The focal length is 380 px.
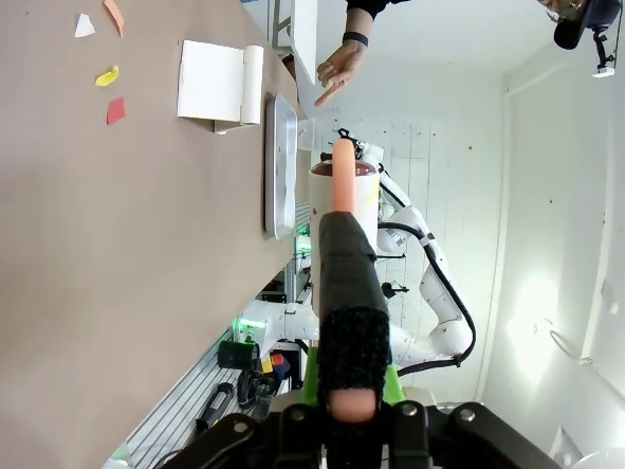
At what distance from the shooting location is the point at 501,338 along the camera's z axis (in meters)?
3.642

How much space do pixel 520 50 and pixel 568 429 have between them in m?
3.190

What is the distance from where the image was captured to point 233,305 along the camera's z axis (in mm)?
697

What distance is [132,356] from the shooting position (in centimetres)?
35.5

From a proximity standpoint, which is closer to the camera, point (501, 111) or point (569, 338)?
point (569, 338)

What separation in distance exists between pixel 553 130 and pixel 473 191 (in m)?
1.378

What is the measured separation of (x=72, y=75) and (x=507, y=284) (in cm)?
413.8

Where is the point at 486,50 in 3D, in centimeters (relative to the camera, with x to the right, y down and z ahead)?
(166.1, -177.6, 313.2)

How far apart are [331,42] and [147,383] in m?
3.888

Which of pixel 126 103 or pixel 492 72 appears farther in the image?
pixel 492 72

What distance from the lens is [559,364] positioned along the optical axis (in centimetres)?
227.3

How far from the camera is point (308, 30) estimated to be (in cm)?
147.1

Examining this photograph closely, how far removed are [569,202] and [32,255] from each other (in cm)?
303.7

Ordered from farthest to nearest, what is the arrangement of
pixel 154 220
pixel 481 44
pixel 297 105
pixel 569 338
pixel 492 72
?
pixel 492 72 > pixel 481 44 > pixel 569 338 > pixel 297 105 > pixel 154 220

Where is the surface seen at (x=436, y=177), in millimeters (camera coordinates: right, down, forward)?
(1344, -626, 4006)

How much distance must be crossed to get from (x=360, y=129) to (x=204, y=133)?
12.309ft

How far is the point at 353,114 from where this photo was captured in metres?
4.076

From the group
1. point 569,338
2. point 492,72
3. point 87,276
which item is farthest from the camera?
point 492,72

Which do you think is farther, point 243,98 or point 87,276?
point 243,98

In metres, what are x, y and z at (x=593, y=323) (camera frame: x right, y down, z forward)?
(1.767, 0.551, 1.913)

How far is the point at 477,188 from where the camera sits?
3.930m

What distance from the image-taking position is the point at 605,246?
1.882m

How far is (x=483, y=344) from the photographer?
159.13 inches
